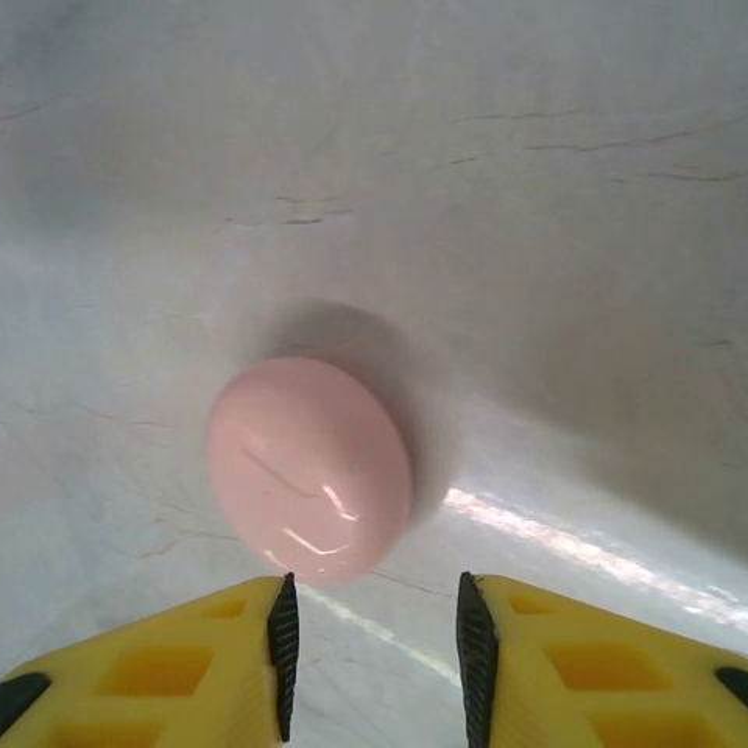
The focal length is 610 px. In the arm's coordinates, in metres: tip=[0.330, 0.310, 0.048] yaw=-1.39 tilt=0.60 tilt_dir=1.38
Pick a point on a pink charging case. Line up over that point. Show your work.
Pink charging case: at (309, 469)
Where the gripper would land: (474, 512)
Error right in the picture ≈ -0.025 m
Error up in the picture ≈ 0.011 m
Picture right, in the arm's axes = (cos(yaw), sin(yaw)) = (cos(-1.39), sin(-1.39)) = (0.180, -0.984)
Picture up, in the arm's axes = (-sin(yaw), cos(yaw)) = (0.984, 0.180)
Move = error right · picture right + error up · picture up = -0.025 · (0.180, -0.984) + 0.011 · (0.984, 0.180) = (0.006, 0.027) m
Goal = tip + move = (0.330, 0.310) + (0.006, 0.027) = (0.336, 0.337) m
Length of the move = √(0.006² + 0.027²) = 0.028 m
Lined up before the move (within 0.02 m)? 0.028 ≥ 0.02, so no
